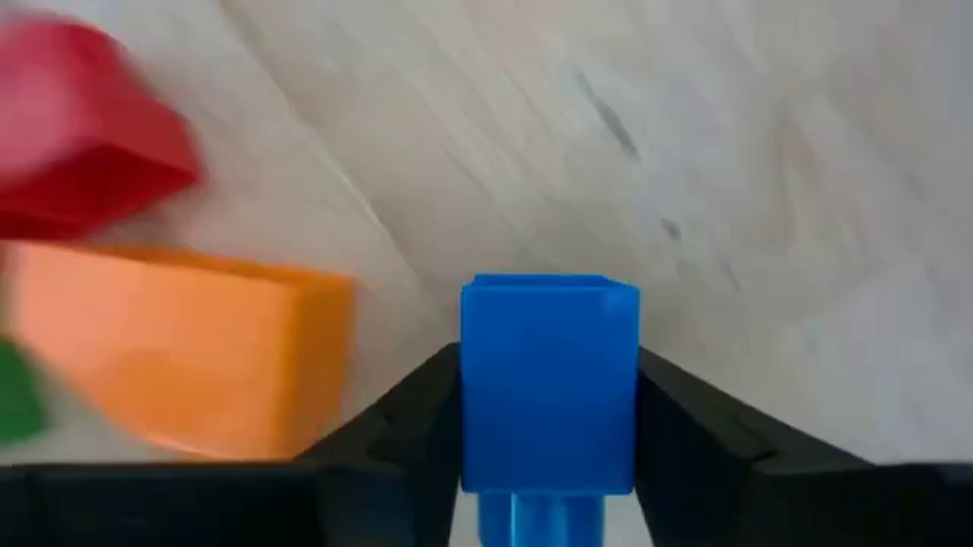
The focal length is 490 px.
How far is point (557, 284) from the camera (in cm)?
9.2
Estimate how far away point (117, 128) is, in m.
0.105
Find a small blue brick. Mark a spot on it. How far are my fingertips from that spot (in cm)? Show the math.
Where the fingertips would meet: at (536, 360), depth: about 10.9 cm
Small blue brick: at (549, 325), depth: about 8.4 cm
Ahead = object depth - fingertip depth = 8.4 - 10.9 = -2.5 cm
Right of the fingertips: about 0.0 cm
Down from the fingertips: about -1.0 cm
Straight-line distance = sqrt(ahead^2 + right^2 + down^2) = sqrt((-2.5)^2 + 0.0^2 + (-1.0)^2) = 2.7 cm
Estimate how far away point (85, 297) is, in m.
0.098
